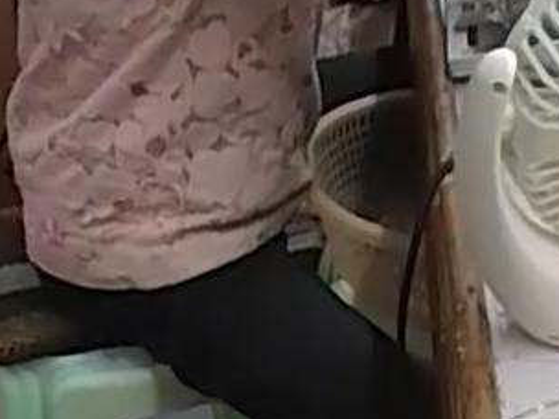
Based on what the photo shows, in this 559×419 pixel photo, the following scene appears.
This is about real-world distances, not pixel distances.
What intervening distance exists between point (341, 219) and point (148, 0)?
0.266 meters

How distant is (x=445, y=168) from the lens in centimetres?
75.5

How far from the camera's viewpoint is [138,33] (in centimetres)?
89.5

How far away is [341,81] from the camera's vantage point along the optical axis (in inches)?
51.78

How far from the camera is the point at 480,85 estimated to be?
543 mm

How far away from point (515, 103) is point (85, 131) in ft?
1.577

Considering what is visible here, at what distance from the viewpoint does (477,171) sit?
1.916ft

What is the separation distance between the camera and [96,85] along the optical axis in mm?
939

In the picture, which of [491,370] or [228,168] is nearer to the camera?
[491,370]

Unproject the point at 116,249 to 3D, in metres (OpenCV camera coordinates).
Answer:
(-0.137, 0.034, 0.970)

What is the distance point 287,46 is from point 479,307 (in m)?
0.388

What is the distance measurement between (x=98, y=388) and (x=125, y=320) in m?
0.076

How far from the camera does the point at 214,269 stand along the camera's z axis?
0.964m

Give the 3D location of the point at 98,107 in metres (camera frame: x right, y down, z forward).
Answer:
(-0.146, -0.081, 0.939)

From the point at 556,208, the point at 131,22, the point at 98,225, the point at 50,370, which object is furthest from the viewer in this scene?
the point at 50,370

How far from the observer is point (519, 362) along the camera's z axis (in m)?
0.606

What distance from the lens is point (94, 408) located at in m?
1.081

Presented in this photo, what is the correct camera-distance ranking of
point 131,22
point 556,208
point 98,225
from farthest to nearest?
point 98,225 → point 131,22 → point 556,208

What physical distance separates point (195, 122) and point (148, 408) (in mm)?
300

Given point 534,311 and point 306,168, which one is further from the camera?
point 306,168

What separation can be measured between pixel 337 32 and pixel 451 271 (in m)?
1.279

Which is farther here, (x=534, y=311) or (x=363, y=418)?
(x=363, y=418)

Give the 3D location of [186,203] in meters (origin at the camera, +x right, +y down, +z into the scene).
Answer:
(-0.078, -0.005, 0.964)
